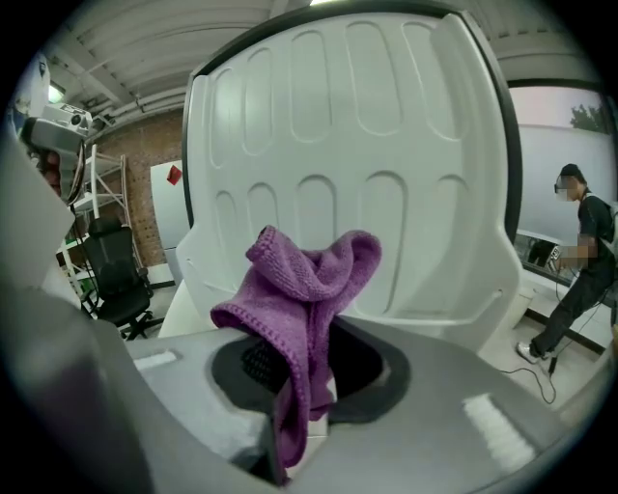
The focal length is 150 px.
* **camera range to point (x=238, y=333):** 6.5 cm
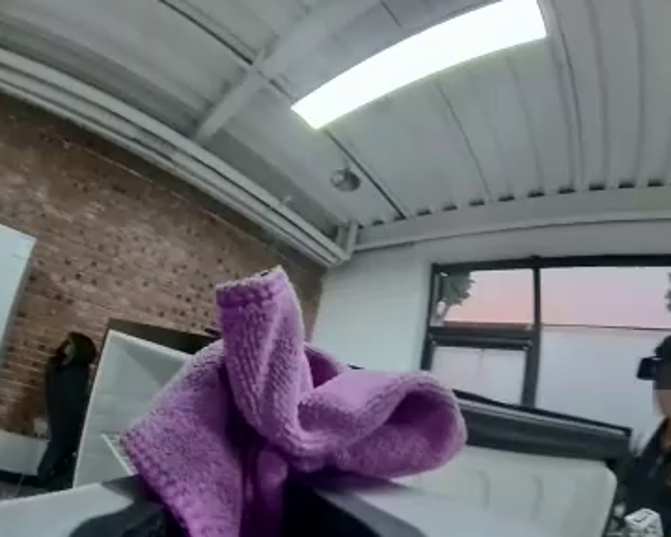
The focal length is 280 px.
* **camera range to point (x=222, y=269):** 207.2 cm
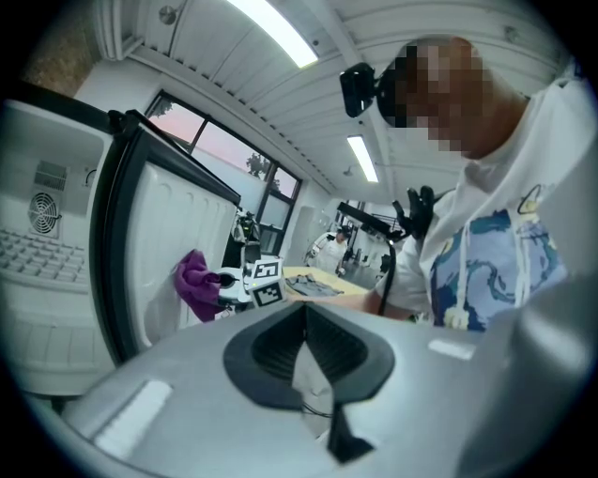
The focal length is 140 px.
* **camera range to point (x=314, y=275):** 140.5 cm
